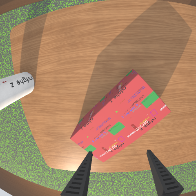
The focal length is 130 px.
If the gripper moves 6.5 cm in the direction it points, is it still short of the can, or not? Yes or no? No.
teleop check: sideways distance from claw to the can? Measure in centimetres. 19.2 cm left.
